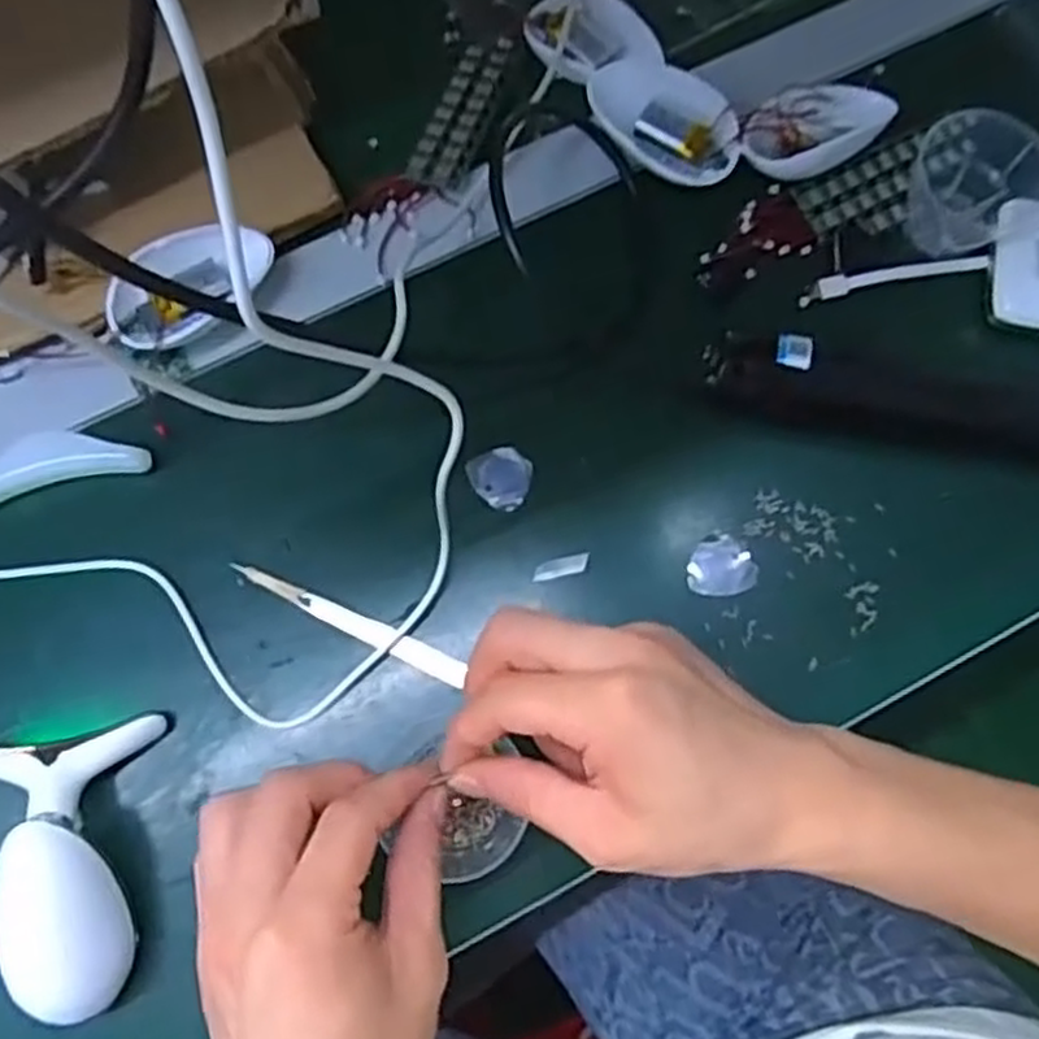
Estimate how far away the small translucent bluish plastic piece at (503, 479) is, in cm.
45.4
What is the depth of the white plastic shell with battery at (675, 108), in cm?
48.4
